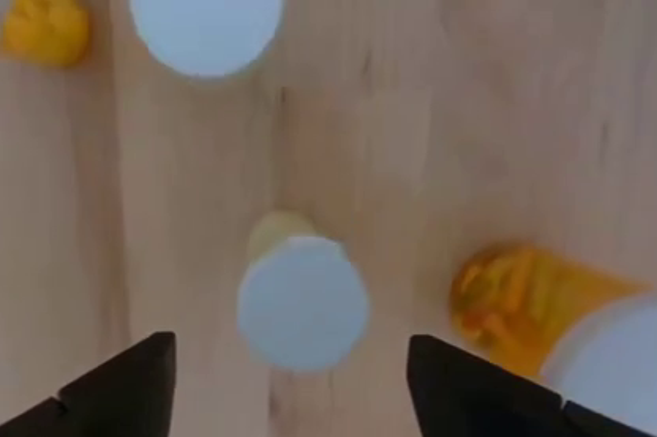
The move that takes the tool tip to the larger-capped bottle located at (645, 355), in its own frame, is 67 millimeters right, 6 millimeters up and 8 millimeters back.
